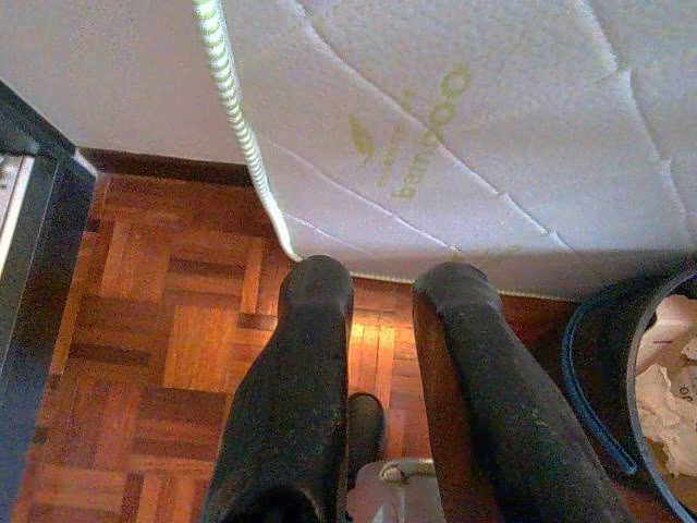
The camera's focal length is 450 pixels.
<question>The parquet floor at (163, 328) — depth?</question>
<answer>~27 in</answer>
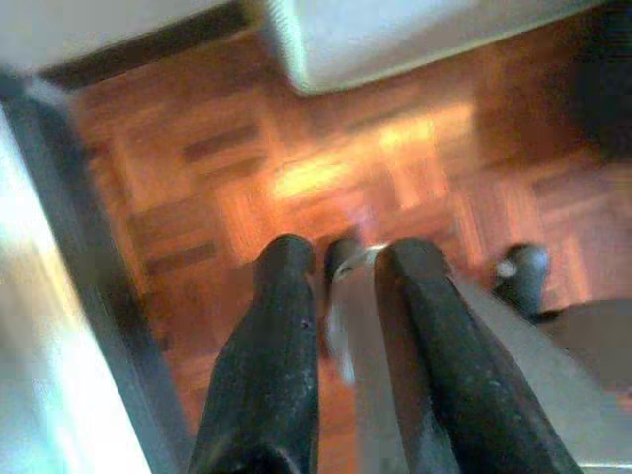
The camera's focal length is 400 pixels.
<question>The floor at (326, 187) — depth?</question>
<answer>~25 in</answer>
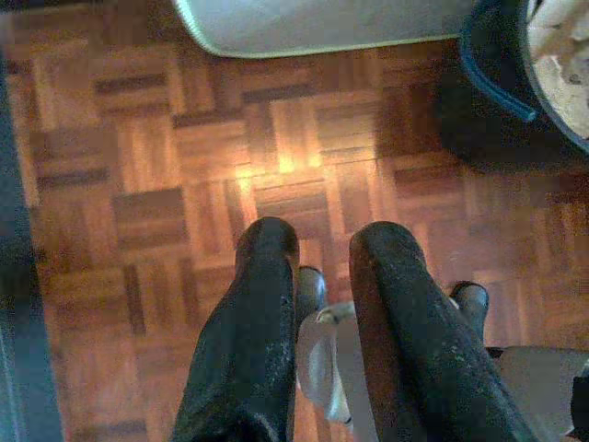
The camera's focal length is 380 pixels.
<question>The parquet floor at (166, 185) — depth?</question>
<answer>~25 in</answer>
